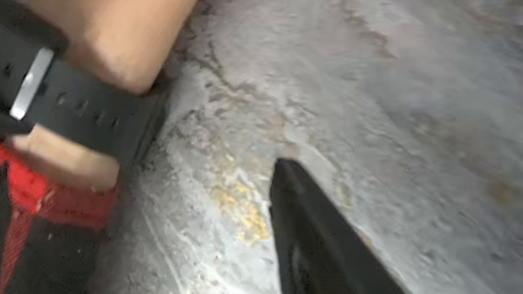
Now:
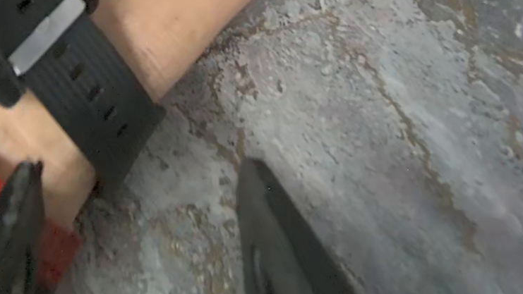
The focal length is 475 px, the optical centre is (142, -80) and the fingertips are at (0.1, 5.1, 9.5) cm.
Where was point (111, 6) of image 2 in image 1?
[82, 37]
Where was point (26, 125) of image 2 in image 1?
[48, 136]
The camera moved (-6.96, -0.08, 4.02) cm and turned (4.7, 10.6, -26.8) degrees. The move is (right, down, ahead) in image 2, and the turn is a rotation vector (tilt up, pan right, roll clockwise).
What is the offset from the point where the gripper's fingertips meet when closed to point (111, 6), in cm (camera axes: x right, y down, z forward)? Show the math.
In image 1: (82, 37)
Lens distortion: small
Corrected for the turn = (82, 37) rotated by (-4.7, -10.6, 26.8) degrees = (-70, 21)
Shift in x = -70 - 111 = -181 px
Pixels from centre = -70 - 142 = -212 px
Depth = (focal length × move right - pixels from centre × move ahead) / shift = (475 × (-6.96) - (-212) × 4.02) / (-181) = (-3306 - (-852.24)) / (-181) = -2453.76 / (-181) = 13.6 cm
Right of the camera ≈ -0.9 cm
Down from the camera ≈ 2.3 cm
Offset = (right, down, depth) - fingertips = (-0.9, 2.3, 13.6) - (0.1, 5.1, 9.5) = (-1.0, -2.8, 4.1) cm
Between the fingers? no
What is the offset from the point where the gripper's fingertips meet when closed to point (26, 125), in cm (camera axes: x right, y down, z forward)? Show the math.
In image 1: (48, 136)
Lens distortion: small
Corrected for the turn = (48, 136) rotated by (-4.7, -10.6, 26.8) degrees = (-161, 106)
Shift in x = -161 - 26 = -187 px
Pixels from centre = -161 - 142 = -303 px
Depth = (focal length × move right - pixels from centre × move ahead) / shift = (475 × (-6.96) - (-303) × 4.02) / (-187) = (-3306 - (-1218.06)) / (-187) = -2087.94 / (-187) = 11.2 cm
Right of the camera ≈ -2.7 cm
Down from the camera ≈ 4.5 cm
Offset = (right, down, depth) - fingertips = (-2.7, 4.5, 11.2) - (0.1, 5.1, 9.5) = (-2.8, -0.6, 1.7) cm
Between the fingers? no
